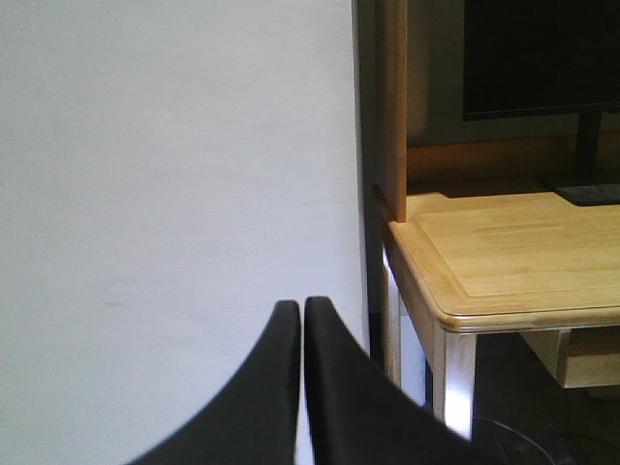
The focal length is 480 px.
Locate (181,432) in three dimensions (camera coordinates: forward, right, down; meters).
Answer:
(0.065, -0.016, 0.030)

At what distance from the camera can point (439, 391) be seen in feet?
1.966

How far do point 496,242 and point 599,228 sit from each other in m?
0.165

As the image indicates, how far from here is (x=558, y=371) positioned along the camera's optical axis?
57.5cm

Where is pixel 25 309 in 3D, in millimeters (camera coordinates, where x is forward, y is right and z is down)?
(886, -504, 178)

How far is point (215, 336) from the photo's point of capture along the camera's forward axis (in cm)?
90.7

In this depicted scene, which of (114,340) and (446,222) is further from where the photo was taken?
(114,340)

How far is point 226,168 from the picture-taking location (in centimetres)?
79.8

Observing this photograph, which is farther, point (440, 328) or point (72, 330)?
point (72, 330)

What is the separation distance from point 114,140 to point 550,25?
2.398 feet

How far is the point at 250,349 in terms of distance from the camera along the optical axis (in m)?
0.915

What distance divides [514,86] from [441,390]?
1.713 ft

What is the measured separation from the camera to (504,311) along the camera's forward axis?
0.539 meters

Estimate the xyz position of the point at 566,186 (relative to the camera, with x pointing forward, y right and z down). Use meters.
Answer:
(0.911, 0.500, -0.049)

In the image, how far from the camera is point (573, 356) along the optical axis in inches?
22.22

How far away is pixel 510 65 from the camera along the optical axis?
805 mm

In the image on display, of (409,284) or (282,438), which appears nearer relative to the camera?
(282,438)

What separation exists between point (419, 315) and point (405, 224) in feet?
0.691

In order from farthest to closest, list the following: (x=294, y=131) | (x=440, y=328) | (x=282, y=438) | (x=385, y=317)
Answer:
1. (x=385, y=317)
2. (x=294, y=131)
3. (x=440, y=328)
4. (x=282, y=438)

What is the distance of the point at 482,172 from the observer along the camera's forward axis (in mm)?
1026

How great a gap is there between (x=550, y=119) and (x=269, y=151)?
632 millimetres

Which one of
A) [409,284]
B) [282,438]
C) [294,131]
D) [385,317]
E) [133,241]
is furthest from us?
[385,317]

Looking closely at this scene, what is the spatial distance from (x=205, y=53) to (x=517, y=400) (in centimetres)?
120.7
